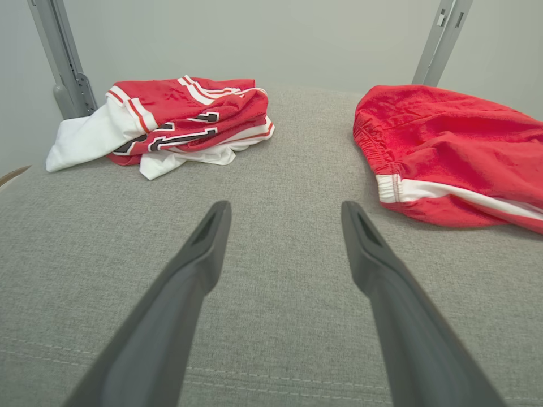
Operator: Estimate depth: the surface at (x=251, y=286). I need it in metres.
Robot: 0.199 metres.
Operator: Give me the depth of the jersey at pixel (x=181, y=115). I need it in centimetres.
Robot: 26.3 centimetres.
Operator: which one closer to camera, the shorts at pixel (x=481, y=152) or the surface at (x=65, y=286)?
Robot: The surface at (x=65, y=286).
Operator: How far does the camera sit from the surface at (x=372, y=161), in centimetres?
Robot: 27.9 centimetres.
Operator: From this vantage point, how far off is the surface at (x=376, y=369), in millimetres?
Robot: 176 millimetres.
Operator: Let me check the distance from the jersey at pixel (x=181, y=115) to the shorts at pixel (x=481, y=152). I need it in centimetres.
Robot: 27.7 centimetres.
